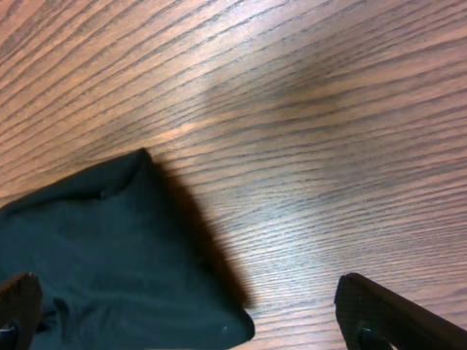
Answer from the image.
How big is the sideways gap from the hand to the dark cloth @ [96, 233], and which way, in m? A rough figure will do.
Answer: 0.07 meters left
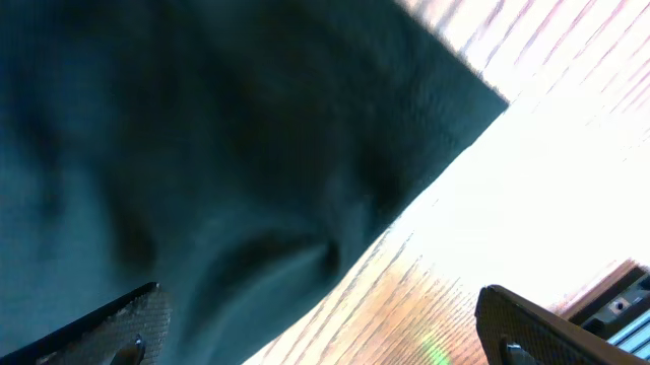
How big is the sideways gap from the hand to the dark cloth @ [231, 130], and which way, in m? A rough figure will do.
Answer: 0.03 meters left
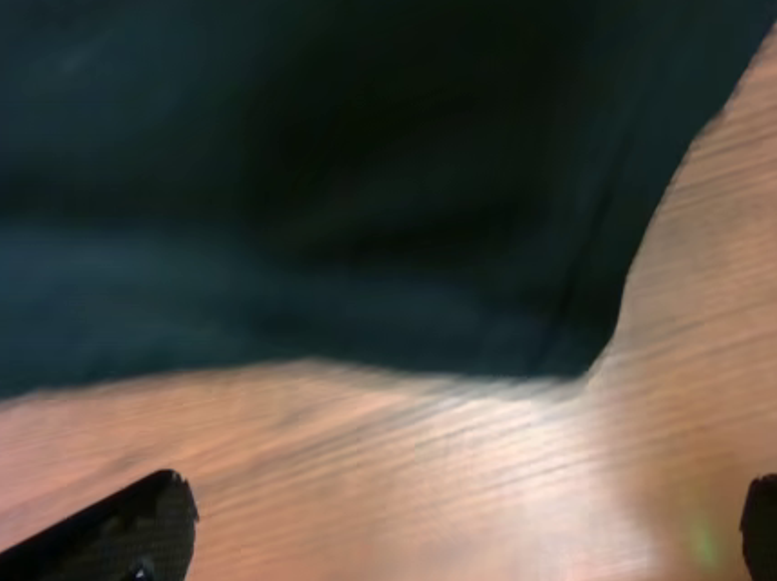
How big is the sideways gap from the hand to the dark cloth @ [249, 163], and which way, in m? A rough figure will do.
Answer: 0.07 meters left
